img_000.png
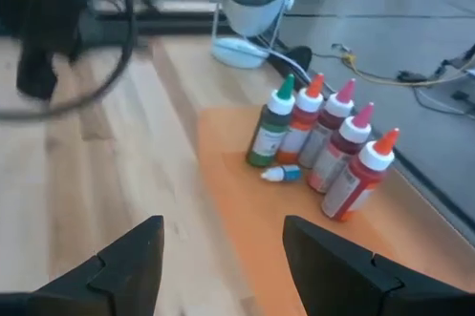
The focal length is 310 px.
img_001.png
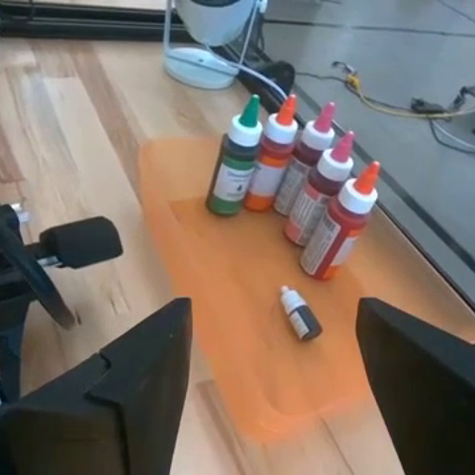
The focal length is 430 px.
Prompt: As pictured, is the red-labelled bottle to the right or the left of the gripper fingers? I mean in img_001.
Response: right

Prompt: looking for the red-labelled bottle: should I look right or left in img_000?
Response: right

